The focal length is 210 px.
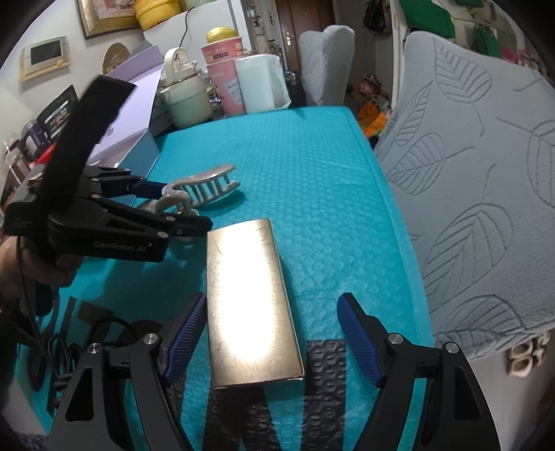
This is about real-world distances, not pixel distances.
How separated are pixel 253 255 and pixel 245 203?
0.306 feet

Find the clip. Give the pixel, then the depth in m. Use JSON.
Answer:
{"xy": [205, 189], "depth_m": 0.207}

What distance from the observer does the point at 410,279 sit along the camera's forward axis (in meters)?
0.127

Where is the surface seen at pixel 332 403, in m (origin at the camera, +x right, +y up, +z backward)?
(0.034, -0.097, -0.093)

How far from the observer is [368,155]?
8.56 inches

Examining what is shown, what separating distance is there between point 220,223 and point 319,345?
13.6 cm

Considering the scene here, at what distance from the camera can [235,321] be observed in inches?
4.01

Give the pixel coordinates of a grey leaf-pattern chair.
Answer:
(478, 194)

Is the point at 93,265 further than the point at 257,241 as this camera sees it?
Yes

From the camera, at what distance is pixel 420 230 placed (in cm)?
21.3

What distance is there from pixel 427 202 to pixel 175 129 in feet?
1.635

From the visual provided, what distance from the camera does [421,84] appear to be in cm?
20.6

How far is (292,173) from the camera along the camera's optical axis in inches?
8.69

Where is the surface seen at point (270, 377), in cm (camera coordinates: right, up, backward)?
(-0.1, -6.4, -8.2)

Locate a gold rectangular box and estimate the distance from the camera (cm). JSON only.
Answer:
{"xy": [248, 301], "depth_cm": 10.8}

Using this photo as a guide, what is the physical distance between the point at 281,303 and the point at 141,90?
1.633 feet

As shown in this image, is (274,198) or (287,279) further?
(274,198)

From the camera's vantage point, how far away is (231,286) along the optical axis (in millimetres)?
114

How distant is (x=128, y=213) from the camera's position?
123 mm

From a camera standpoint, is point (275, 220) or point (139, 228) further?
point (275, 220)

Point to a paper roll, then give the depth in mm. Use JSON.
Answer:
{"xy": [262, 83], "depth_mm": 313}

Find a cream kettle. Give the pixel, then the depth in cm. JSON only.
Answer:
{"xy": [185, 93], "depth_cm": 33.5}
